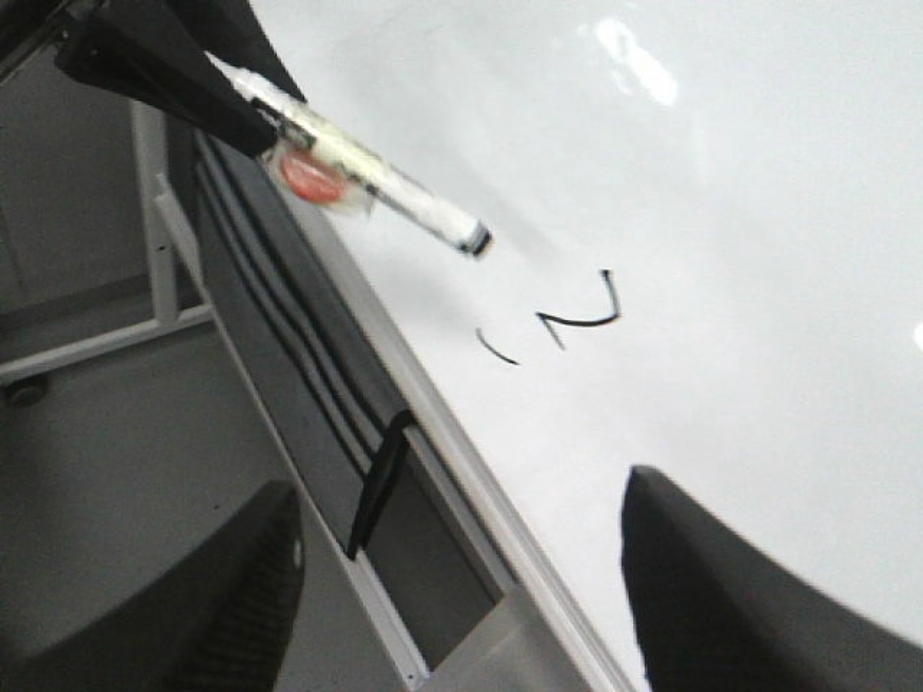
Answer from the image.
1. How far forward along the tool axis does the marker sit relative to the gripper's fingertips (inches)? No need to be exact. Number only.
6
2. how far to strafe and how far to raise or lower to aim at the marker
(Unit: inches) No need to be exact.
2 left; 2 up
